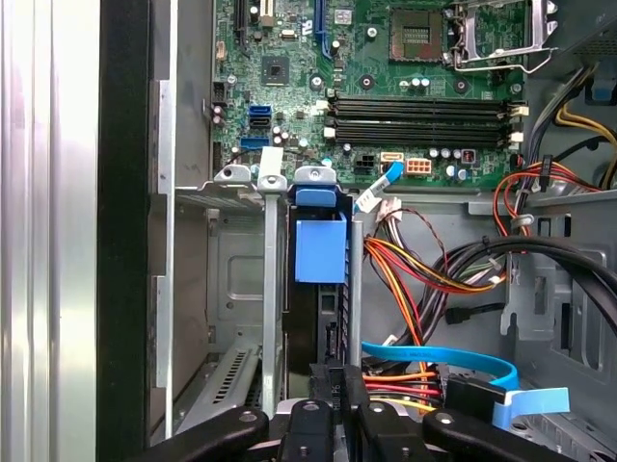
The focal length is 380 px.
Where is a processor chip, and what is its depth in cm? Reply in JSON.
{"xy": [415, 28], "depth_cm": 29.5}
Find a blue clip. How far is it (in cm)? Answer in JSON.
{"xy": [549, 399], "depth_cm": 12.2}
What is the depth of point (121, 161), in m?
0.141
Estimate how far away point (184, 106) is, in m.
0.236
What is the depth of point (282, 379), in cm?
16.4
